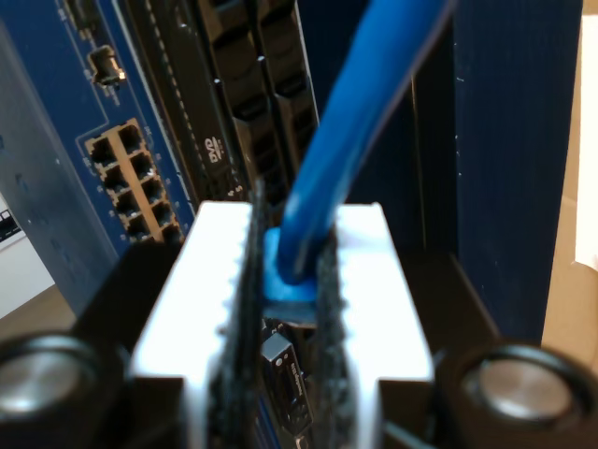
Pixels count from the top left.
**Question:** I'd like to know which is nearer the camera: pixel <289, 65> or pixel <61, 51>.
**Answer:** pixel <61, 51>

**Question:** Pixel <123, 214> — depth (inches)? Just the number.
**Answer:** 10.8

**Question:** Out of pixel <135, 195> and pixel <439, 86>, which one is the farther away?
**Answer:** pixel <439, 86>

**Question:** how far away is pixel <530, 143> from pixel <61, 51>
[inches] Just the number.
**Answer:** 11.5

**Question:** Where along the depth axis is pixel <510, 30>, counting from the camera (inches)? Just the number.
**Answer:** 14.0

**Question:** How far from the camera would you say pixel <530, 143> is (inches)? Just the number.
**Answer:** 15.1

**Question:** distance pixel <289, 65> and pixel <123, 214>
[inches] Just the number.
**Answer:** 4.4

